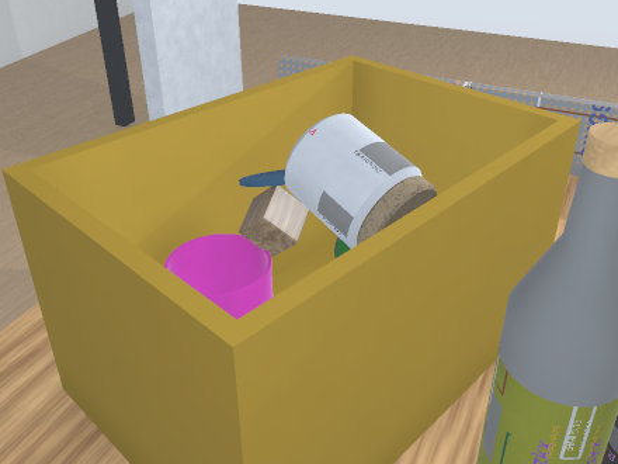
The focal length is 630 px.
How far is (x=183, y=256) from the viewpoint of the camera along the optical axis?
0.558 metres

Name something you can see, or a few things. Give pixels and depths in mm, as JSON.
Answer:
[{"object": "bottle", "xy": [565, 353], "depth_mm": 341}, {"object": "jar", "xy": [353, 179], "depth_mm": 431}, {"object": "block", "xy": [274, 220], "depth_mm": 517}]

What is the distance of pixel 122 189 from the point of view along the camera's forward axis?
518 millimetres

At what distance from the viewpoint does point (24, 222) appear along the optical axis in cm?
46.4

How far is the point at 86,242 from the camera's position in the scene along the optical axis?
0.388 m

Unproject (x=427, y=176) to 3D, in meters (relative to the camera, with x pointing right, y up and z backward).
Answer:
(0.125, 0.058, -0.654)

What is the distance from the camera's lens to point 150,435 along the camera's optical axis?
44.3cm

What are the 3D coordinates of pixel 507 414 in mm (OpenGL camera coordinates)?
(123, -112, -391)

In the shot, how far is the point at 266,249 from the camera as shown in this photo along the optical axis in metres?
0.546

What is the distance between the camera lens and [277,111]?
2.004 feet

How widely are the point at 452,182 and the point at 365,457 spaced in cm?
29.3

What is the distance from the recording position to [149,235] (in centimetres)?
55.8
